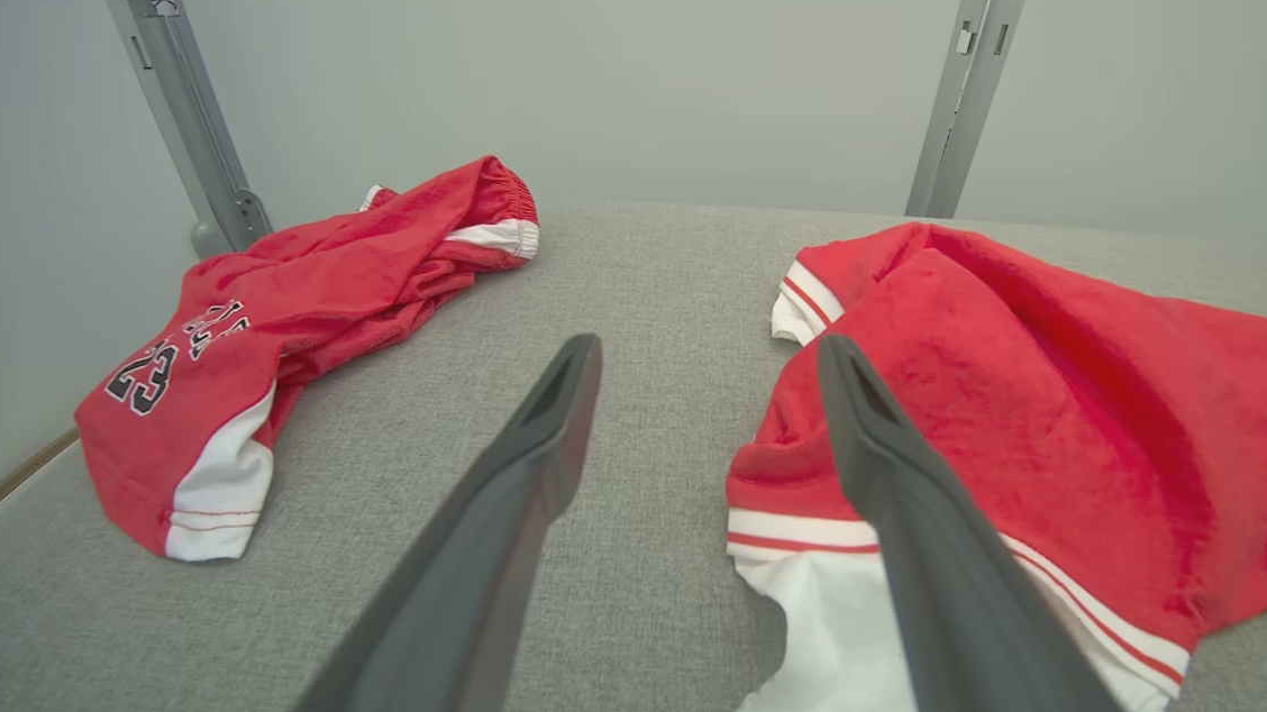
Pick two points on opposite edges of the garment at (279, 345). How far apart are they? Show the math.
Actual size ≈ 23.3 cm
Edge pixels: (111, 518), (452, 170)
Size in pixels = sqrt((452 - 111)^2 + (518 - 170)^2) = 487 px
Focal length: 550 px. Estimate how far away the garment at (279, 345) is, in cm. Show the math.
Distance = focal length * actual size / size in pixels = 550 * 23.3 / 487 = 26.3 cm
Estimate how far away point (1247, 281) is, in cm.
39.4
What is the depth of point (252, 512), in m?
0.201
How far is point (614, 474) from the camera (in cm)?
22.8
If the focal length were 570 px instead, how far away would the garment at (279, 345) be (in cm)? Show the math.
Distance = focal length * actual size / size in pixels = 570 * 23.3 / 487 = 27.3 cm
